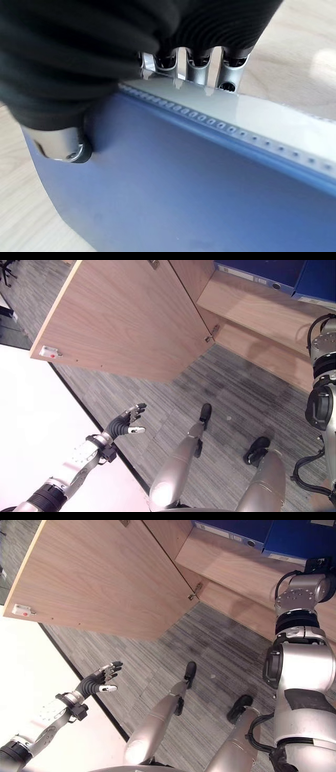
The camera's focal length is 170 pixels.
If I'm looking through this camera, how far away is point (135,120)? In cm, please. Number only. -> 7.3
Tell me the distance from the camera to point (293,193). In cm, please. Number only. -> 5.4
How far from the camera would you say point (259,220) is? In cm, please. Number only. -> 6.5
Give me the depth of point (76,223). In cm, please. Number only. -> 18.2
what depth is point (239,96) at
In cm, please. Number only. -> 7.2
